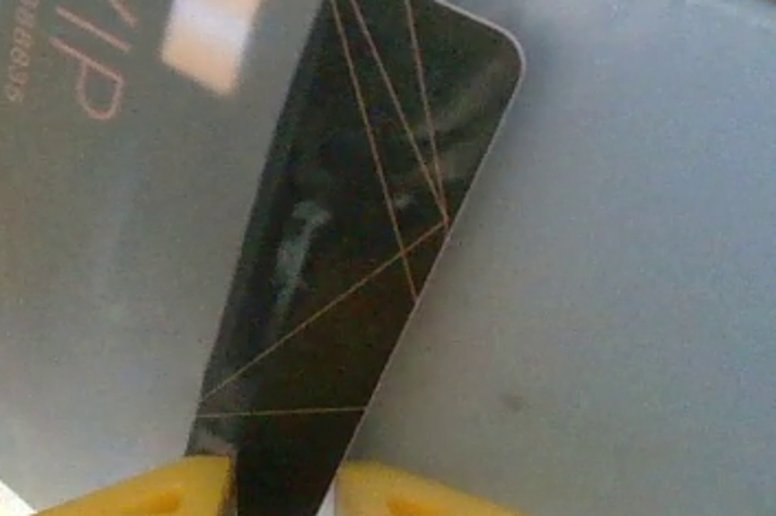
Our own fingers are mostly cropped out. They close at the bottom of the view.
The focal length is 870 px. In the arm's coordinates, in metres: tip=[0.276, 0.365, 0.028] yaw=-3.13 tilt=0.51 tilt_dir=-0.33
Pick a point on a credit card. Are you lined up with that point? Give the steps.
Credit card: pixel (388, 211)
Where the gripper would land: (292, 489)
Offset right in the image ≈ 0.010 m
Offset up in the image ≈ 0.034 m
Image right, in the arm's axes = (cos(yaw), sin(yaw)) = (cos(-3.13), sin(-3.13)) = (-1.000, -0.012)
Image up, in the arm's axes = (-sin(yaw), cos(yaw)) = (0.012, -1.000)
Move = offset right · image right + offset up · image up = 0.010 · (-1.000, -0.012) + 0.034 · (0.012, -1.000) = (-0.010, -0.034) m
Target = tip + move = (0.276, 0.365) + (-0.010, -0.034) = (0.266, 0.331) m
Length of the move = √((-0.010)² + (-0.034)²) = 0.035 m
Lined up (within 0.02 m)? 0.035 ≥ 0.02, so no
